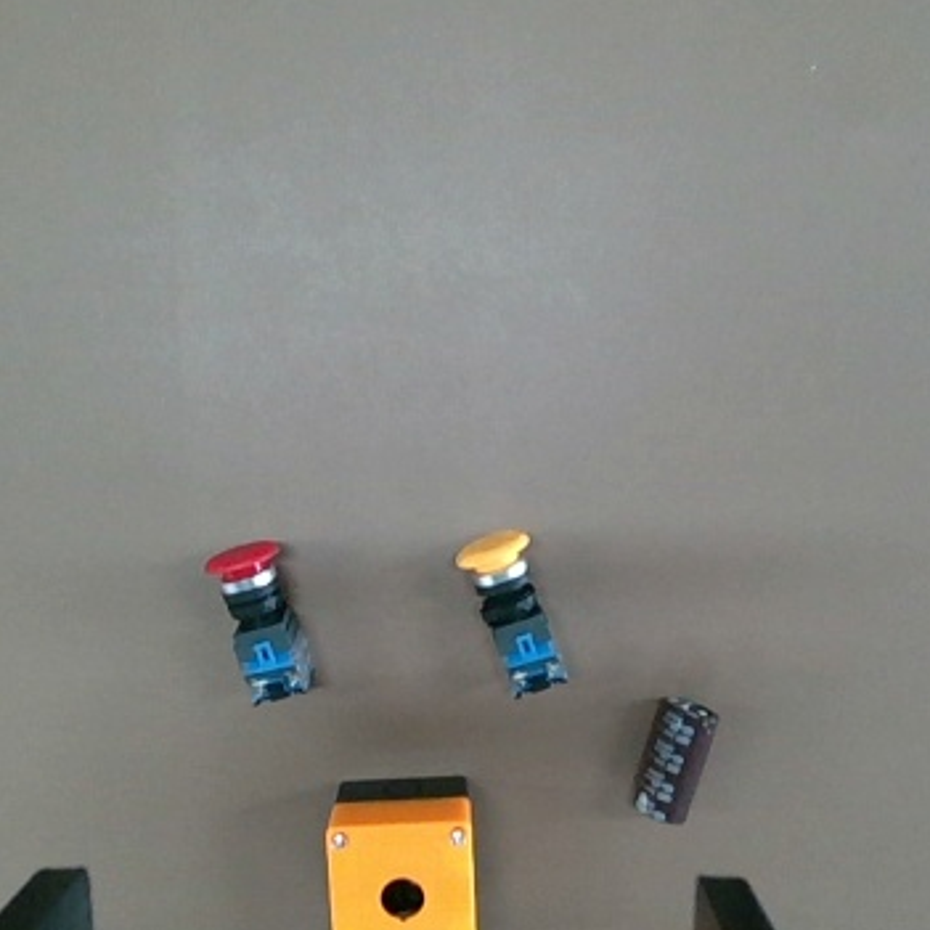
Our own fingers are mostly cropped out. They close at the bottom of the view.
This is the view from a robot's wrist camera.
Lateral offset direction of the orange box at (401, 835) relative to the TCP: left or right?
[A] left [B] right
A
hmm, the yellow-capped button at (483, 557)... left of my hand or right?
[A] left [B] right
B
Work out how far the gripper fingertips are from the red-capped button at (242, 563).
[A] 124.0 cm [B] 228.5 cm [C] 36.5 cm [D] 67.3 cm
C
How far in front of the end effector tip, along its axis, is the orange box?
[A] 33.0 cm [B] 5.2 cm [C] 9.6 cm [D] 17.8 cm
A
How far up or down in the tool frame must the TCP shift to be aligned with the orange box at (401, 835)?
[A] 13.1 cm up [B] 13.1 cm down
B
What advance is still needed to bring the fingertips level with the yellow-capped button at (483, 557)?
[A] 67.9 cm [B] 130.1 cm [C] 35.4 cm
C
